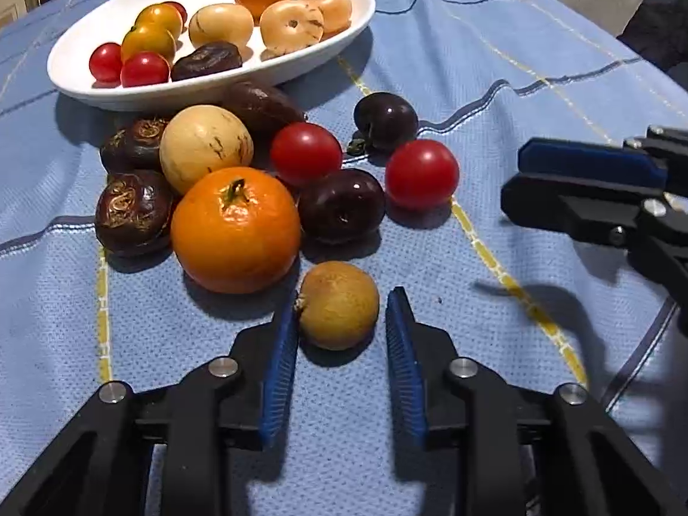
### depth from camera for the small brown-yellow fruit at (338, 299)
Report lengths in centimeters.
Around 10.7 centimeters.

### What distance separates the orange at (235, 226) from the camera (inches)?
About 4.3 inches from the camera.

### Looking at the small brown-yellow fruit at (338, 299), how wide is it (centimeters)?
I'd say 2.5 centimeters.

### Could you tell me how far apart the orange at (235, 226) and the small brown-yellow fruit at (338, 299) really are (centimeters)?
roughly 3.8 centimeters

